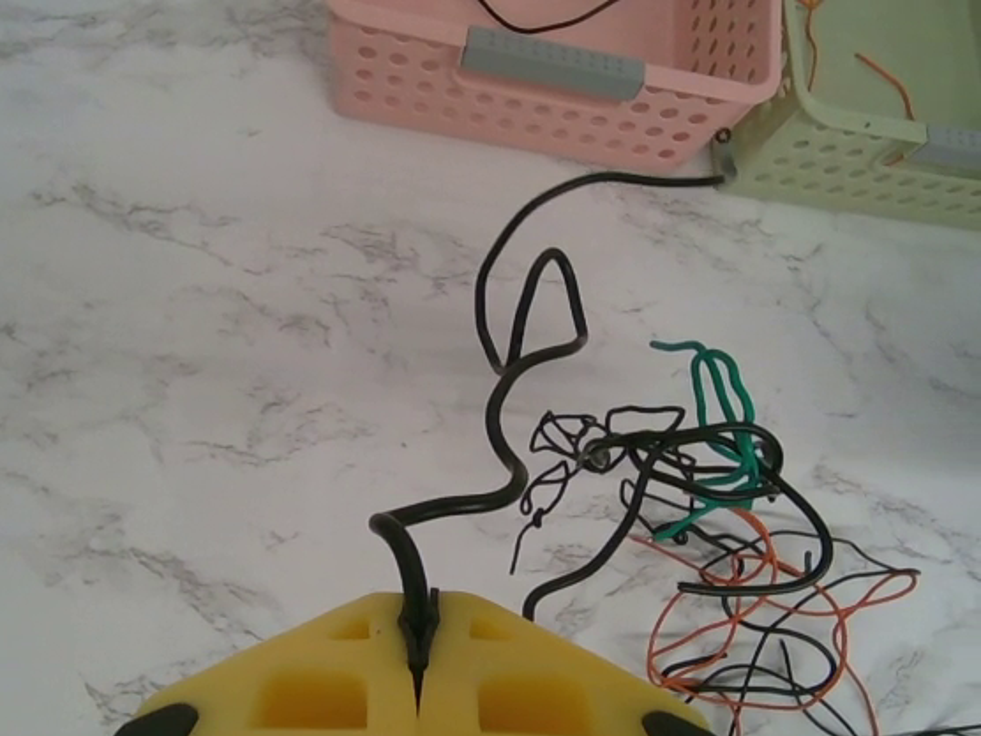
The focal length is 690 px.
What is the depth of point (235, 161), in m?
0.35
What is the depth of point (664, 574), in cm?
33.0
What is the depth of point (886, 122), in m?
0.31
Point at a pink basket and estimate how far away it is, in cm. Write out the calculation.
Pixel: (558, 106)
Edges: (332, 86), (777, 86)
Size in pixels = 777 - 332 = 445 px
Physical size: about 20.7 cm
Distance = focal length * physical size / size in pixels = 690 * 20.7 / 445 = 32.1 cm
